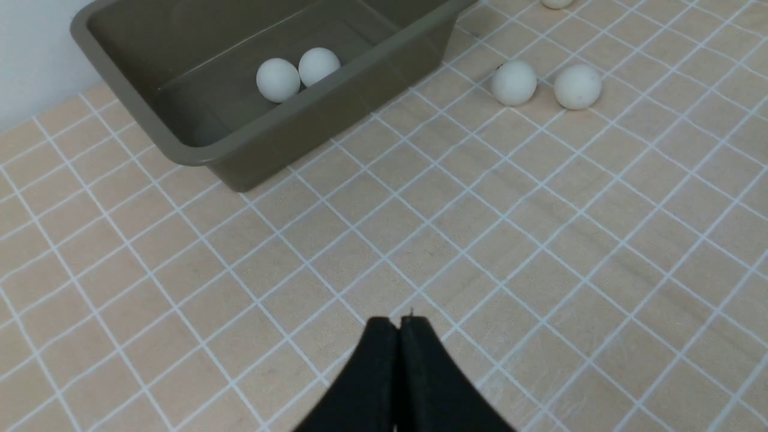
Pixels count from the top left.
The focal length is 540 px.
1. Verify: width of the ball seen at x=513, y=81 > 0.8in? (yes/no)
Yes.
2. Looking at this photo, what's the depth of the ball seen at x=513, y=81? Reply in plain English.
Close to 18.8in.
